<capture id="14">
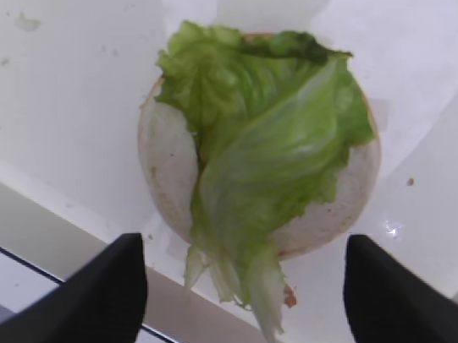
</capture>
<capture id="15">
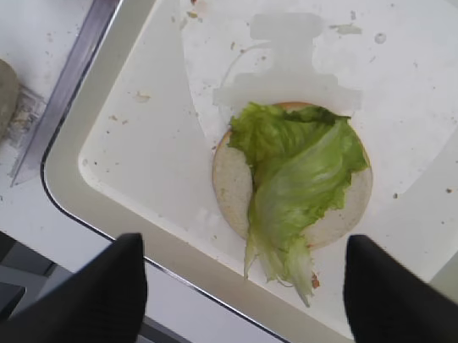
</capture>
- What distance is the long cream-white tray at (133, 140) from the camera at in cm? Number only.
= 26.0
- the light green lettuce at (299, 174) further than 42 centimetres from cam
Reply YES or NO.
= NO
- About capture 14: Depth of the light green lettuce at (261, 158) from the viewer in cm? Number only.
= 13.1
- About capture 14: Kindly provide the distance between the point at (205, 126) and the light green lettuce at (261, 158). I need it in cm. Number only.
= 2.7
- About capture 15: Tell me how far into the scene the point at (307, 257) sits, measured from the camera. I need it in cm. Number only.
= 23.6
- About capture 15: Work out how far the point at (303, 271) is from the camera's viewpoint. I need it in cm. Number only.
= 23.3
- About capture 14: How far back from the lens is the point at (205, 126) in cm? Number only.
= 14.6
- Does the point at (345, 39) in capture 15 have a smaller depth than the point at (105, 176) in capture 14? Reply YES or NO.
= NO
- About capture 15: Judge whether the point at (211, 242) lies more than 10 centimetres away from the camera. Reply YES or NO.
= YES
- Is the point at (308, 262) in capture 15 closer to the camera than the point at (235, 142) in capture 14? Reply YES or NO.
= NO
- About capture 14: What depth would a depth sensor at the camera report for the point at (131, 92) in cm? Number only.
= 16.7
